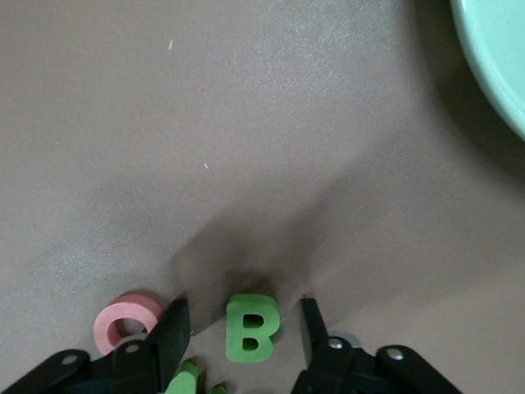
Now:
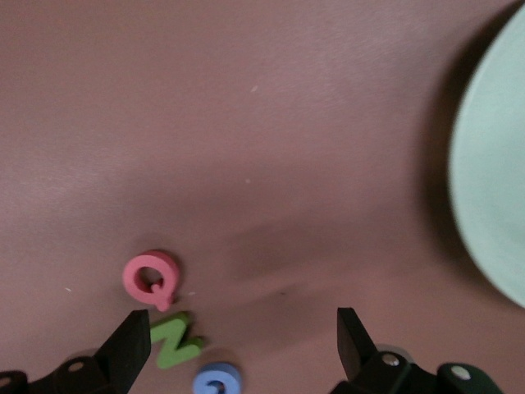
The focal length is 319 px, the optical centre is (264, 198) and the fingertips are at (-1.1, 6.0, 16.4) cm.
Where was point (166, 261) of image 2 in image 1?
[143, 305]
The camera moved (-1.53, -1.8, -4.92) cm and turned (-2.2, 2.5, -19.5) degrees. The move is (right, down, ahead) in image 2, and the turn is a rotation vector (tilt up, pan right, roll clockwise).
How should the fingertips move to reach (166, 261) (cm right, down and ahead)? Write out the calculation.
Same point in image 1: (143, 305)
Lens distortion: small
With the camera's turn undone = (143, 305) rotated by (2.2, -2.5, 19.5) degrees = (101, 245)
Parallax in x = 101 - 166 = -65 px
Pixels from centre = 101 - 264 = -163 px
Depth = (focal length · move right - pixels from centre · move ahead) / parallax = (319 · (-1.53) - (-163) · (-4.92)) / (-65) = (-488.07 - 801.96) / (-65) = -1290.03 / (-65) = 19.8 cm
Right of the camera = (x - centre x) · depth / focal length = (166 - 264) · 19.8 / 319 = -6.1 cm
Down from the camera = (y - centre y) · depth / focal length = (261 - 198) · 19.8 / 319 = 3.9 cm
Offset = (right, down, depth) - fingertips = (-6.1, 3.9, 19.8) - (-1.1, 6.0, 16.4) = (-5.0, -2.1, 3.4) cm
Would the fingertips close on that exact spot? no
